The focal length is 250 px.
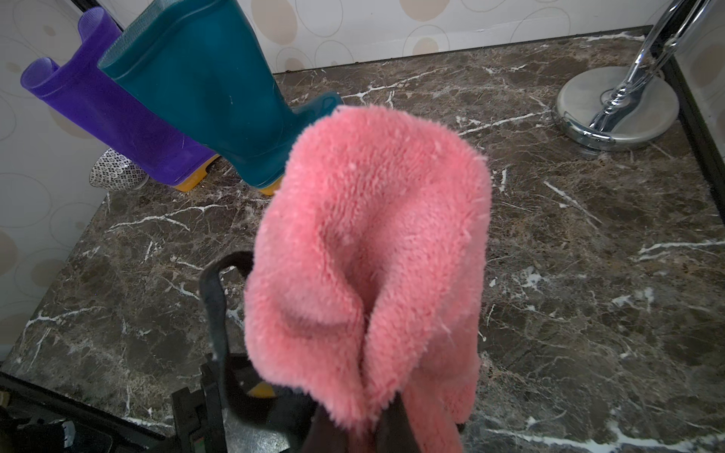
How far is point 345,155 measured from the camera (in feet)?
0.228

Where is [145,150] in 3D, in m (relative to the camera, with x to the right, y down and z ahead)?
(-0.382, -0.124, 0.448)

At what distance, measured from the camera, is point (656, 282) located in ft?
0.967

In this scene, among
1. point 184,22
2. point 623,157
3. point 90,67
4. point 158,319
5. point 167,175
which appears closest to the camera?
point 184,22

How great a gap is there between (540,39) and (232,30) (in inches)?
22.53

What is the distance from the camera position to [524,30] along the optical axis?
1.674 feet

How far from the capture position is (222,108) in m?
0.343

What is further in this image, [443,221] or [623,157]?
[623,157]

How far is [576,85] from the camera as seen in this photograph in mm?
406

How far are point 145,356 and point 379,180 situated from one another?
1.763 feet

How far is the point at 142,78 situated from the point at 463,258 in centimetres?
35.9

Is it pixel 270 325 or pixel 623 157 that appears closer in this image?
pixel 270 325

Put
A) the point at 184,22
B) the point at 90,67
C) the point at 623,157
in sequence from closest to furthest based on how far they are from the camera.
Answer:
the point at 184,22
the point at 90,67
the point at 623,157

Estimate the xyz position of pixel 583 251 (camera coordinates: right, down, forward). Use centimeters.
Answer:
(28.7, 3.2, 32.6)

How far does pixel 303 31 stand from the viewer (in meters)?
0.594

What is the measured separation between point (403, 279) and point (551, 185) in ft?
1.333

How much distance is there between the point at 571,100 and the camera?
398 millimetres

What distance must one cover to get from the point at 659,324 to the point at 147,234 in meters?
0.817

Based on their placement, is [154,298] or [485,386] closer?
[485,386]

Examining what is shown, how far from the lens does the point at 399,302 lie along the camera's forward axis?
0.071 metres

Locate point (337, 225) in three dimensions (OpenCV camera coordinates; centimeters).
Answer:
(-0.7, 0.0, 7.3)

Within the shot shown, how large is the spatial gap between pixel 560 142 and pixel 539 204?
11.3 cm

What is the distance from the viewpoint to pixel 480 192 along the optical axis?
72 mm
